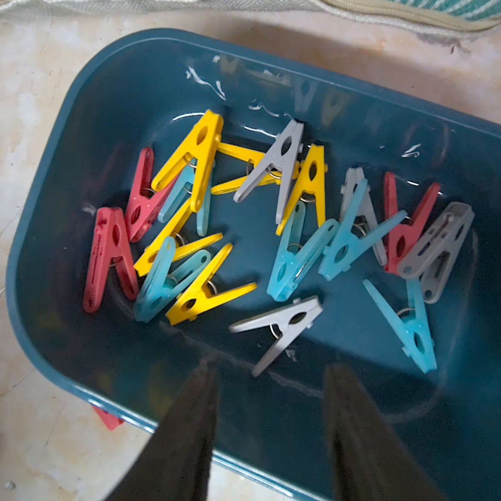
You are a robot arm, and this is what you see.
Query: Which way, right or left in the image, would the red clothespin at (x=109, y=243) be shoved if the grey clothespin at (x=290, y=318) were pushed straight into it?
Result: left
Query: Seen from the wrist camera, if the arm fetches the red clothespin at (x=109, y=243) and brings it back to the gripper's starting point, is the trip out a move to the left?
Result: yes
